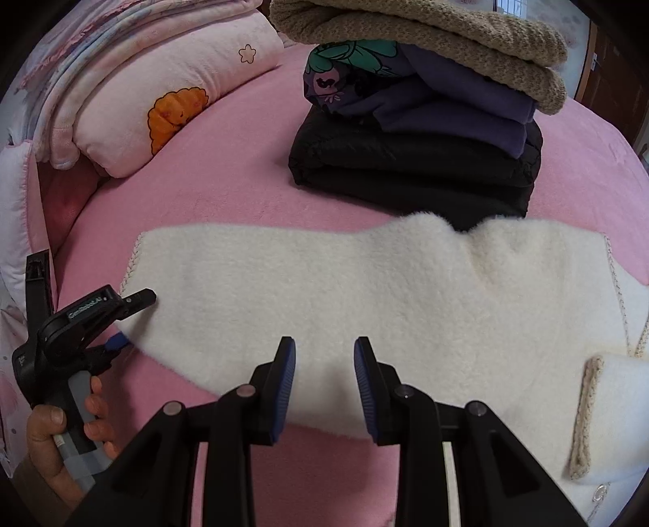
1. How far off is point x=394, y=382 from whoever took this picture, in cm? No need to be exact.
approximately 8 centimeters
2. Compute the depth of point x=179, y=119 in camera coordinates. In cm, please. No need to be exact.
approximately 40 centimeters
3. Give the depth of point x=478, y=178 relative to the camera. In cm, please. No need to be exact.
approximately 18 centimeters
